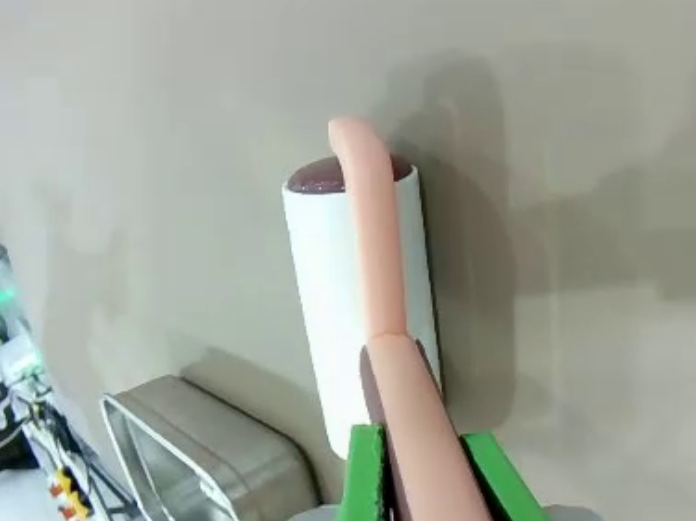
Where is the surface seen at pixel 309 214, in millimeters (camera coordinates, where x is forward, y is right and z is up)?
(198, -12, 14)

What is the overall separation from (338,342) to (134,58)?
0.840 feet

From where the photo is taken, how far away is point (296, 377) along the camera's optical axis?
0.344 m

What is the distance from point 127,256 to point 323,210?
1.075 ft

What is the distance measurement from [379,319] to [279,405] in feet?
0.666

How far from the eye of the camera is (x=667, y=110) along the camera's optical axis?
155 mm

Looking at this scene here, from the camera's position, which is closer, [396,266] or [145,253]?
[396,266]

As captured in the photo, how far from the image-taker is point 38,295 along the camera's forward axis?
799mm

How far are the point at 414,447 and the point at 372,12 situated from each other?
155 mm

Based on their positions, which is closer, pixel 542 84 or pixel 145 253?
pixel 542 84

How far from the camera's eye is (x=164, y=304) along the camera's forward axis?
0.452m

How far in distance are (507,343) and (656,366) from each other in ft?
0.184

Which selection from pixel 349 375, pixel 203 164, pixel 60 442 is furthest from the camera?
pixel 60 442

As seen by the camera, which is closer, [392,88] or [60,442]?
[392,88]

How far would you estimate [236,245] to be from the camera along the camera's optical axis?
0.346 m

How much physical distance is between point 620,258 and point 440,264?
72 millimetres

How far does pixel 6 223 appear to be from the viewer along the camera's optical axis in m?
0.838

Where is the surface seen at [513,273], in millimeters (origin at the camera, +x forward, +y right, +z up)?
(213, 53, -4)

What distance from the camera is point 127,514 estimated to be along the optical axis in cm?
176.0

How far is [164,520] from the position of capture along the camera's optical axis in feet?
1.535

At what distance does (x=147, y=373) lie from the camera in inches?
21.11

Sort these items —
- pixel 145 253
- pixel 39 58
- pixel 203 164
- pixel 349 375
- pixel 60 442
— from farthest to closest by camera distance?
pixel 60 442 > pixel 39 58 > pixel 145 253 > pixel 203 164 > pixel 349 375

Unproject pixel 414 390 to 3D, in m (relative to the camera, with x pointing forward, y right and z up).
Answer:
(0.152, 0.015, -0.030)
